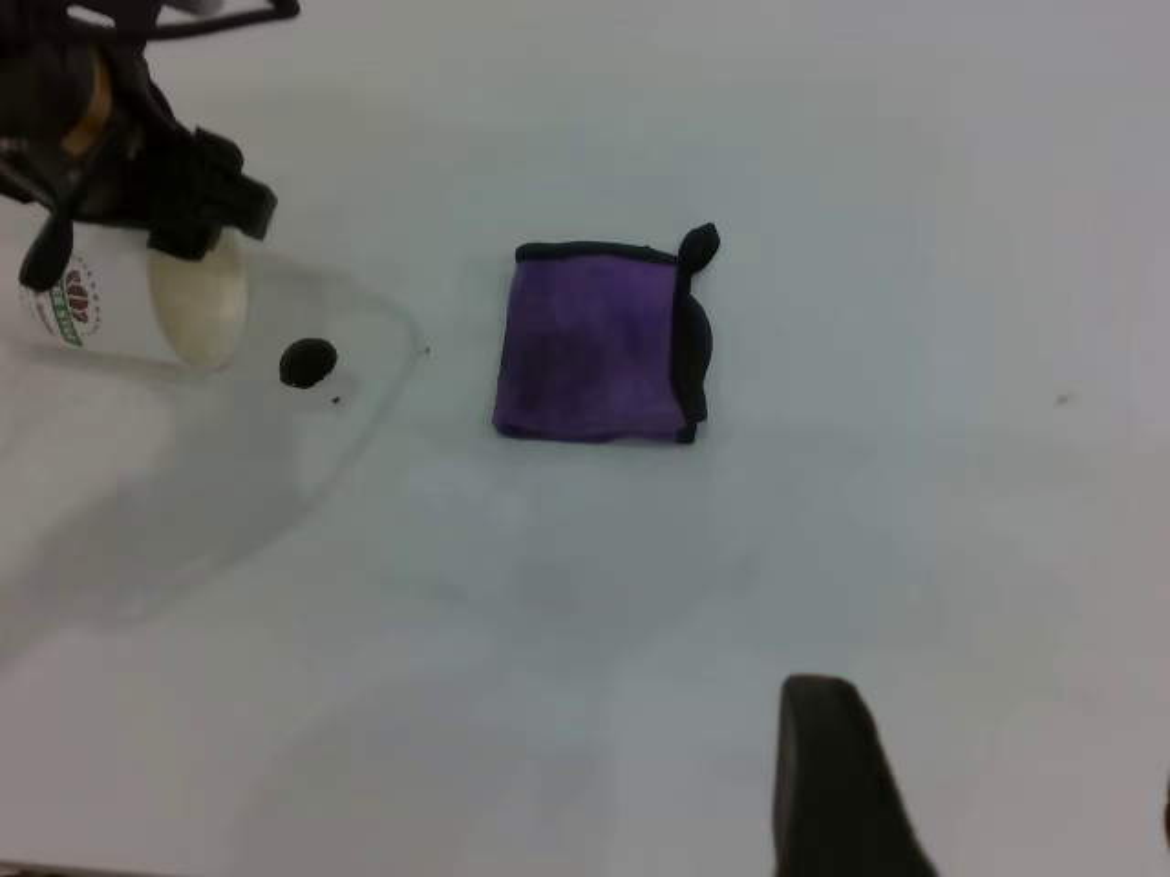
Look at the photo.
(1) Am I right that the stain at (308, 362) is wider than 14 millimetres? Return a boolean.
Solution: true
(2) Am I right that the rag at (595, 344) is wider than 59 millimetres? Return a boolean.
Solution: true
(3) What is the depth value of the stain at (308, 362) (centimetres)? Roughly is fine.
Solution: 61 centimetres, roughly.
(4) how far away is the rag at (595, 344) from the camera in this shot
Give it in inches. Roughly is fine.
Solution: Its depth is about 23 inches.
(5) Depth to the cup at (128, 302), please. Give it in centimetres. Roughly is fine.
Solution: Around 57 centimetres.
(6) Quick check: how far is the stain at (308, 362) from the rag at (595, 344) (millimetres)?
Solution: I'd say 159 millimetres.
